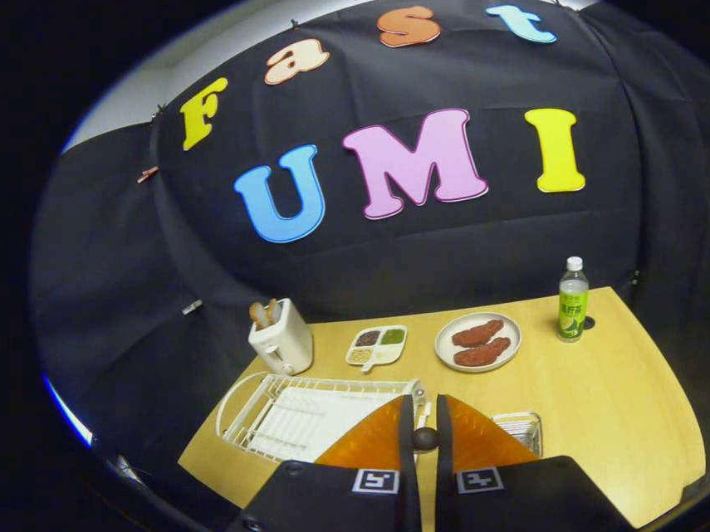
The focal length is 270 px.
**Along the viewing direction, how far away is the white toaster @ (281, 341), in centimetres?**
65cm.

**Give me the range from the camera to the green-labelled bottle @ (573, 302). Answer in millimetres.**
389mm.

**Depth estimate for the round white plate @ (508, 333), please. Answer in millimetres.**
528mm.

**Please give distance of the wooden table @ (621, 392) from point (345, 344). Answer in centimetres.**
70cm.

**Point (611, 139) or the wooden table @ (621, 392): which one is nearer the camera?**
The wooden table @ (621, 392).

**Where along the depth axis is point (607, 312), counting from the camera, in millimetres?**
437mm.

